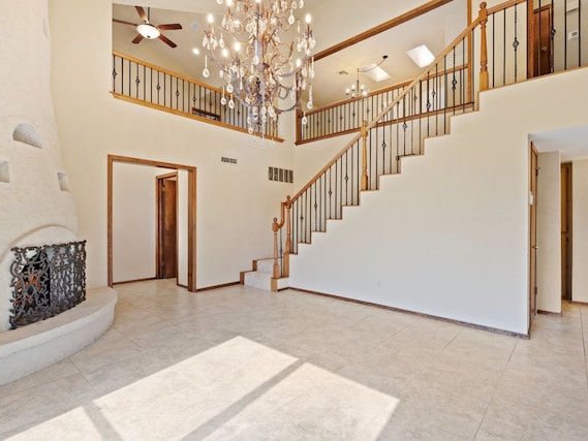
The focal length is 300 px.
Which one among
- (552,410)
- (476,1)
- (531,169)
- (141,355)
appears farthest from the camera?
(476,1)

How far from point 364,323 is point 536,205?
121 inches

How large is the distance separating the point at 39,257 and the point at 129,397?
5.40 feet

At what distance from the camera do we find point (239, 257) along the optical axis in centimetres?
616

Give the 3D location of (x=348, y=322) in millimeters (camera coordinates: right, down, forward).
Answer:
(710, 1321, 3807)

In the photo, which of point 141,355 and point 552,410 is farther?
point 141,355

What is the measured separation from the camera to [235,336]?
340 cm

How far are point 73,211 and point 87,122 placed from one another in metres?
1.48

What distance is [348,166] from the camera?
5964 mm

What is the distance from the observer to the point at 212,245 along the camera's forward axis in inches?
225

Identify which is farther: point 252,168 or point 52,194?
point 252,168

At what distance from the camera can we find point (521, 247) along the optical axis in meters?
3.20

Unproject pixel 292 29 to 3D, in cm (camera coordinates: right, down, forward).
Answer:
(-2, -456, 712)

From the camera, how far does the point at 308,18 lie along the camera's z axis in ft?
10.4

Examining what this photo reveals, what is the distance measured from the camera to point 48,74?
3.37 metres

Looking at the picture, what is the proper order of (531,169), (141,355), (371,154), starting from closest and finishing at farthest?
(141,355)
(531,169)
(371,154)

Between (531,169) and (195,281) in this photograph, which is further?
(195,281)

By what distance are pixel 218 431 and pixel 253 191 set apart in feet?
16.4

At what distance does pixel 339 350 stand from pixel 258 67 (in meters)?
3.24

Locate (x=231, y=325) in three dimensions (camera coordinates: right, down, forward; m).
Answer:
(-0.77, 1.31, 3.73)

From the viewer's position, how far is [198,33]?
717 centimetres

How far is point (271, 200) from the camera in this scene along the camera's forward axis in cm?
682

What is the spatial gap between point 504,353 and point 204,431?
9.19 feet
